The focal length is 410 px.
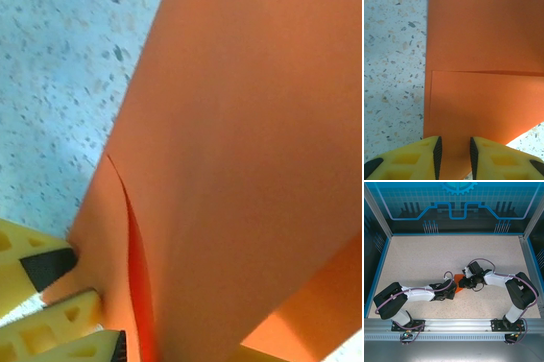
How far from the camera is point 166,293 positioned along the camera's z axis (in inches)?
3.68

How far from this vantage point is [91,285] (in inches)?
6.02

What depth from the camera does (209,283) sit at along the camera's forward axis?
0.082 meters

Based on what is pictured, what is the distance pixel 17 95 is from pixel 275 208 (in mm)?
140

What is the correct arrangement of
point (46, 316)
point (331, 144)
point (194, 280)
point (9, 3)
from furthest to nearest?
point (9, 3) > point (46, 316) > point (194, 280) > point (331, 144)

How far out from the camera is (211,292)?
82 mm

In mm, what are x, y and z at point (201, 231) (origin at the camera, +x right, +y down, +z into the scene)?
(4, 11, 86)

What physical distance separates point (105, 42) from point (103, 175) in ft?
0.148

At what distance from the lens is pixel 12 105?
176 mm

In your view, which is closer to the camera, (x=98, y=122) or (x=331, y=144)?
(x=331, y=144)

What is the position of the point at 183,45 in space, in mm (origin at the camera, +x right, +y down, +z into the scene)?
(0, -35, 109)

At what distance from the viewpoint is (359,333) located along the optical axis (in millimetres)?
103

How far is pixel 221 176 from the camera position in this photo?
84 mm

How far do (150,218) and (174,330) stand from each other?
0.033 meters

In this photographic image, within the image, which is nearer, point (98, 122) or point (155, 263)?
point (155, 263)

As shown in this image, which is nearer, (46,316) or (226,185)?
(226,185)

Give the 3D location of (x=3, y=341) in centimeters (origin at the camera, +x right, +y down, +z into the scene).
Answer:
(-5.4, 4.9, 11.7)

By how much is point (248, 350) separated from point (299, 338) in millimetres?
34

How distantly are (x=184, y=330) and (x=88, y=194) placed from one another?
7.9cm

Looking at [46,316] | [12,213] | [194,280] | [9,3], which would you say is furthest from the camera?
[12,213]

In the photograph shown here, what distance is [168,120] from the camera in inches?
4.47

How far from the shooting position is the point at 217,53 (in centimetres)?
9.8

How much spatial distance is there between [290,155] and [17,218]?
6.22 inches
